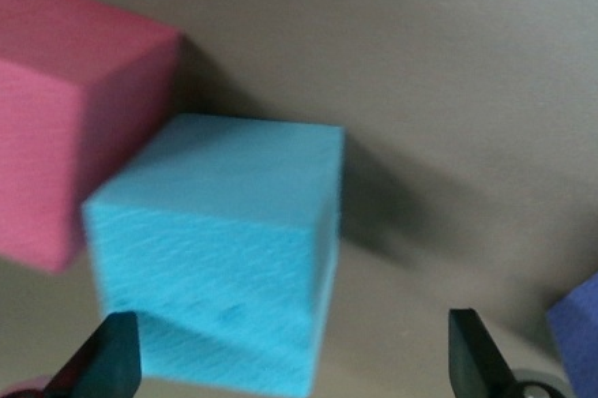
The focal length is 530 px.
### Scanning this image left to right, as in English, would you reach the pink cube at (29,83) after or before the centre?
Before

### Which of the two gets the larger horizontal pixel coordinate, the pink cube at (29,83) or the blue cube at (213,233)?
The blue cube

